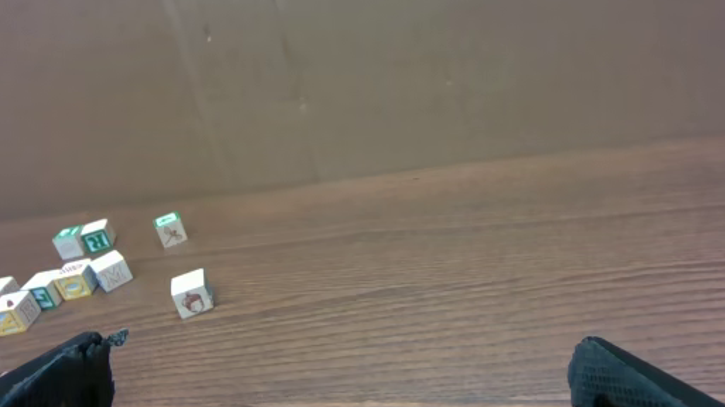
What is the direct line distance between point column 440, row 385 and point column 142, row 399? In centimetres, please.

About 22.5 centimetres.

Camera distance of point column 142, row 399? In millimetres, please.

About 347 millimetres.

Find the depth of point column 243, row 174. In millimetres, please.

About 665 millimetres.

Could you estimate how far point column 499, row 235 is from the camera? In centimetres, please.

About 45.3 centimetres.

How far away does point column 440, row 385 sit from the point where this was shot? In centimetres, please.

About 31.1 centimetres.

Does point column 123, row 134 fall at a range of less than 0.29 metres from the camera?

No.

